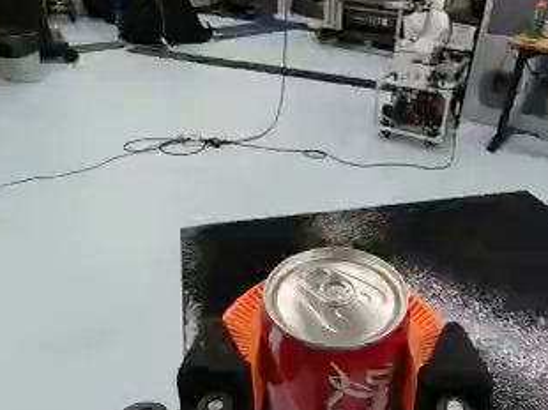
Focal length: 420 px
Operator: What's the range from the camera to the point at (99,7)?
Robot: 672.9 centimeters
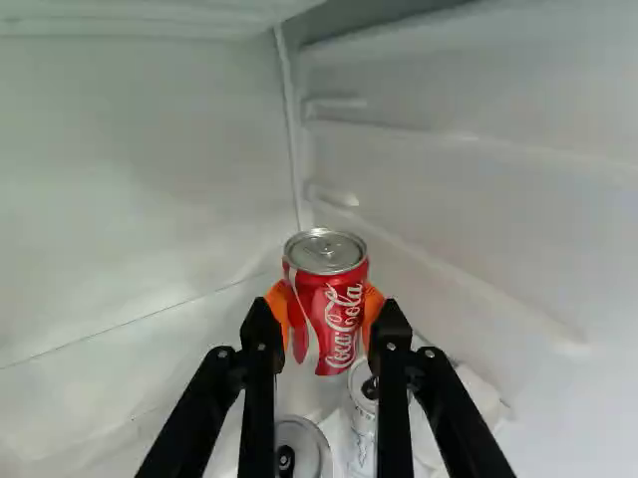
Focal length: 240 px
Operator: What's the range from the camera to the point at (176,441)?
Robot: 8.4 centimeters
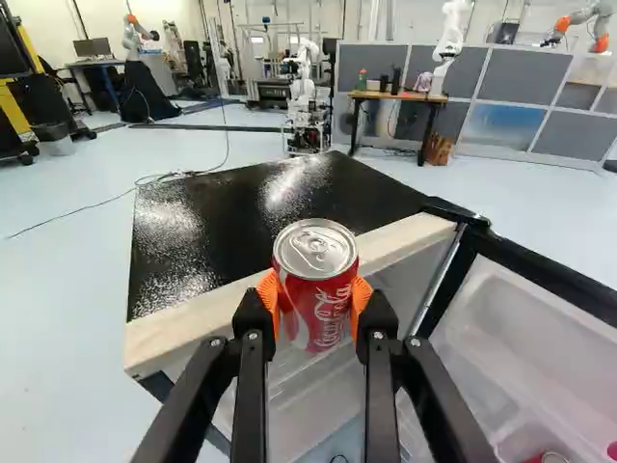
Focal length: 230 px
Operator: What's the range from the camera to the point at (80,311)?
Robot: 114.3 centimeters
